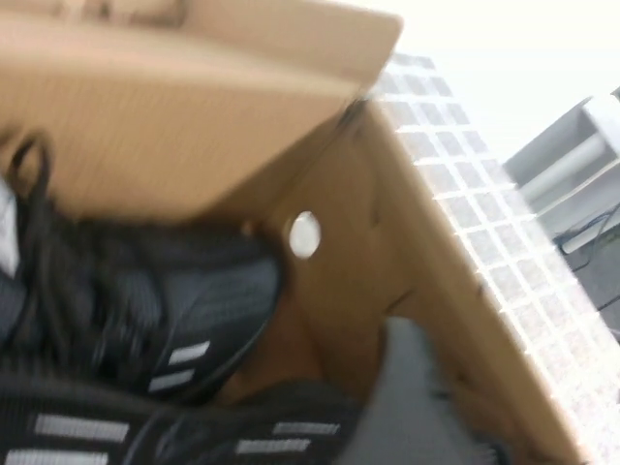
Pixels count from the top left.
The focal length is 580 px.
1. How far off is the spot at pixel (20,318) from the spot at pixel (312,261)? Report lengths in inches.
6.8
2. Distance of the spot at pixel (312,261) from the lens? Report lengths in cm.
33.9
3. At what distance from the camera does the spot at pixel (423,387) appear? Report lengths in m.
0.098
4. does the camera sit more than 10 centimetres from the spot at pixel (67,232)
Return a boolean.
True
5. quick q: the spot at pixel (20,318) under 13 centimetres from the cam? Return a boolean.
False
